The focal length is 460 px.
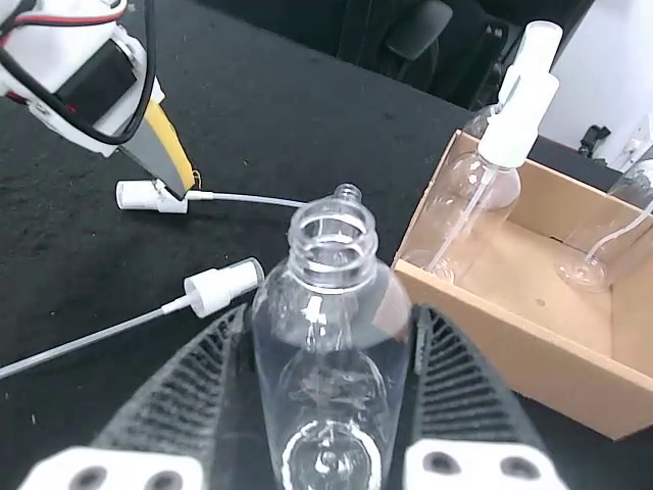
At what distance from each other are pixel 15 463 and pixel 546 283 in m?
0.339

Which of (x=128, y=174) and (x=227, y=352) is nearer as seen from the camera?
(x=227, y=352)

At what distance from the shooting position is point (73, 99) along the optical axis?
175 mm

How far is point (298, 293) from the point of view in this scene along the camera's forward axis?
111 mm

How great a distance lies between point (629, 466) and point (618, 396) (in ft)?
0.160

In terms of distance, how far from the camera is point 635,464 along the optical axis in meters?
0.258

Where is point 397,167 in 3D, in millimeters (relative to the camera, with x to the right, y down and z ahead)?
(64, -61, 390)

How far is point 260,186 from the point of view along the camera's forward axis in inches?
13.75

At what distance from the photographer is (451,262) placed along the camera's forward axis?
0.289m

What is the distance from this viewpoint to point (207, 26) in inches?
18.83

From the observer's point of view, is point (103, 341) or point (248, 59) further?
point (248, 59)

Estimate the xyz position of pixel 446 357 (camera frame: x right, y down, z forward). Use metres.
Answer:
(0.029, 0.027, 0.107)

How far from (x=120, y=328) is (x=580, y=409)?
0.263 m

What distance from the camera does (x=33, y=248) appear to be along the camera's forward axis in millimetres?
283

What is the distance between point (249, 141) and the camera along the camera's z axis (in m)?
0.380

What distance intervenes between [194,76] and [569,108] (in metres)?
1.644

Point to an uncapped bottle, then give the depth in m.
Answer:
(333, 255), 0.106 m

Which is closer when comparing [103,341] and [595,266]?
[103,341]
